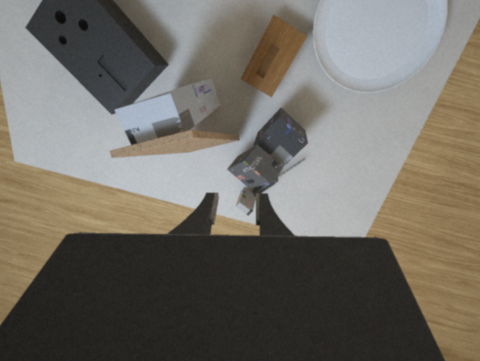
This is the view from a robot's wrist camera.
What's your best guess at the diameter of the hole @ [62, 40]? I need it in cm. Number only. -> 1.3
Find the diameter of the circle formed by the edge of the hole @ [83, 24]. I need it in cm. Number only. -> 1.5
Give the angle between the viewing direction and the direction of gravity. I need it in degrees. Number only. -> 27
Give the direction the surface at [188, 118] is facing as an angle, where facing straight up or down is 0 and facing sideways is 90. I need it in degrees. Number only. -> 90
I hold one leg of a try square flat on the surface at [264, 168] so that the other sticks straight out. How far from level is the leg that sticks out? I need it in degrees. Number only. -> 51
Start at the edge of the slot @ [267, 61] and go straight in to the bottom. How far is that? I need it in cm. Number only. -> 0.8
